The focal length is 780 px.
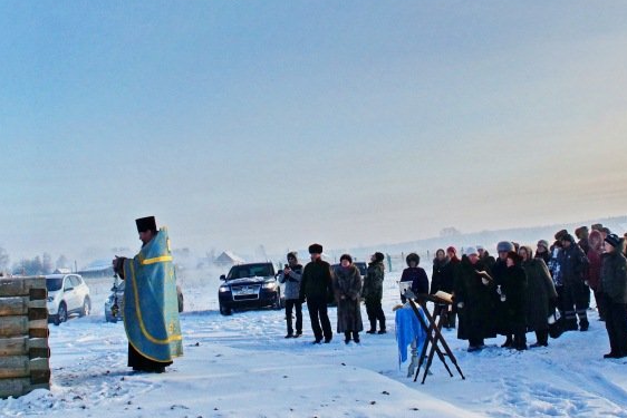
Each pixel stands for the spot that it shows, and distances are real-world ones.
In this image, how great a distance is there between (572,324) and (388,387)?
6.75 metres

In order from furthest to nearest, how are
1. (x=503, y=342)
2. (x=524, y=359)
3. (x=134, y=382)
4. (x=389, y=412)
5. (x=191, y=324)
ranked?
(x=191, y=324)
(x=503, y=342)
(x=524, y=359)
(x=134, y=382)
(x=389, y=412)

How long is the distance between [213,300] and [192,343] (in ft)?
65.5

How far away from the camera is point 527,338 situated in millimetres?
13736

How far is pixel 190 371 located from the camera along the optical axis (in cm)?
956

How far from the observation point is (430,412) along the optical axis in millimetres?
7447

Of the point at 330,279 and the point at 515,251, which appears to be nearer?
the point at 515,251

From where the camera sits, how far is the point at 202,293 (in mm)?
42235

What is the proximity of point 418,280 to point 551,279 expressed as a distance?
2175mm

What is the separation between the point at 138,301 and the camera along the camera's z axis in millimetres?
9241

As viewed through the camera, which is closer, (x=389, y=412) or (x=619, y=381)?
(x=389, y=412)

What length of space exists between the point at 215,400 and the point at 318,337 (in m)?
6.15

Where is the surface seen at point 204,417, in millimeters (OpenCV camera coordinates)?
(-979, 1880, 7221)

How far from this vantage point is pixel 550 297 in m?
12.4

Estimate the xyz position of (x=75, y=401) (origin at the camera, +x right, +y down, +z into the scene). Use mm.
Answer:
(-2346, 1896, 7912)

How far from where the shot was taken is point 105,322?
21.8 metres

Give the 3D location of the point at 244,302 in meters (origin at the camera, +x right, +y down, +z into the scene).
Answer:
(-2.05, 2.80, 23.71)

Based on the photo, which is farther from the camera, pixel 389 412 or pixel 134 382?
pixel 134 382

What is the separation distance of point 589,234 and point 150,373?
9.02 metres

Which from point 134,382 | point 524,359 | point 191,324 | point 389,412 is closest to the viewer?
point 389,412

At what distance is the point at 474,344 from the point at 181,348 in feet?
16.3

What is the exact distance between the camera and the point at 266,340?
1486cm

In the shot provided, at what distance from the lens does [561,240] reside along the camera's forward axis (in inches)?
546
